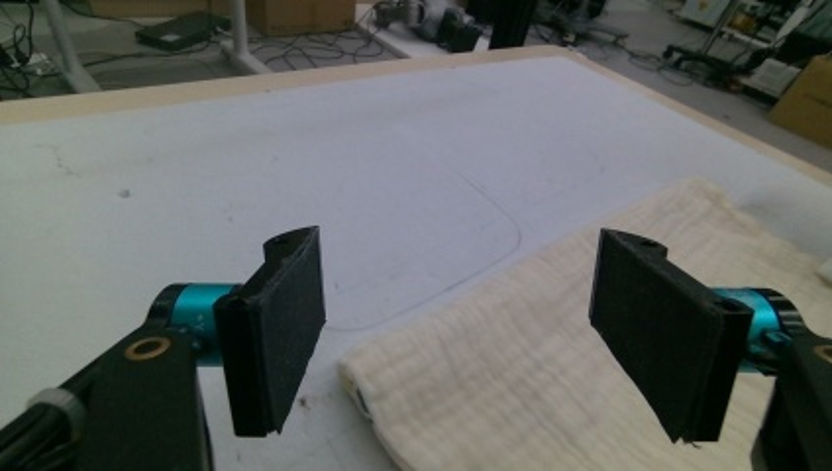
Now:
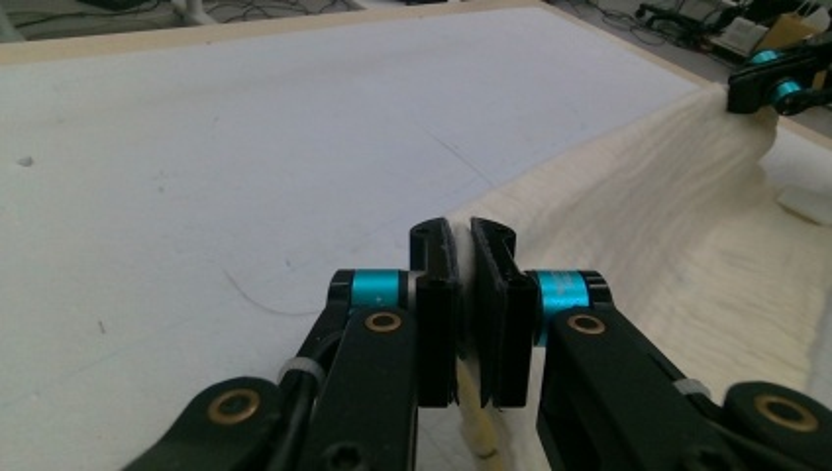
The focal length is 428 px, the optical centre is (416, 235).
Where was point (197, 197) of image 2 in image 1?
[260, 227]
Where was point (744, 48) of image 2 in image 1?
[776, 88]
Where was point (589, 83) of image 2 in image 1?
[610, 129]
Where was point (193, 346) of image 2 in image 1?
hidden
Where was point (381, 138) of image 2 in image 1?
[417, 178]
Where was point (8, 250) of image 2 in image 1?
[113, 266]
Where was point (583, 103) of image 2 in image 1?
[604, 148]
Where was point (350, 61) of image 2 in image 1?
[390, 108]
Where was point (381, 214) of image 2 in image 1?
[417, 247]
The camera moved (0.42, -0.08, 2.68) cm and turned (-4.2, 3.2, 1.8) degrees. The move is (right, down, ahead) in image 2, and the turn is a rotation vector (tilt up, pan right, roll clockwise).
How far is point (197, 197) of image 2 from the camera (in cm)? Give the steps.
Same point in image 1: (260, 227)
Lens distortion: small
Corrected for the turn = (260, 227) rotated by (4.2, -3.2, -1.8) degrees = (231, 200)
Parallax in x = 231 - 197 = 34 px
Pixels from centre = 231 - 416 = -185 px
Depth = (focal length * move right - pixels from centre * move ahead) / parallax = (428 * 0.42 - (-185) * 2.68) / 34 = (179.76 - (-495.8)) / 34 = 675.56 / 34 = 19.9 cm
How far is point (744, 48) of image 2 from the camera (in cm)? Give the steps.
Same point in image 1: (776, 88)
Lens distortion: small
Corrected for the turn = (776, 88) rotated by (4.2, -3.2, -1.8) degrees = (741, 49)
Parallax in x = 741 - 744 = -3 px, too small to triangulate
Depth: about 263.1 cm
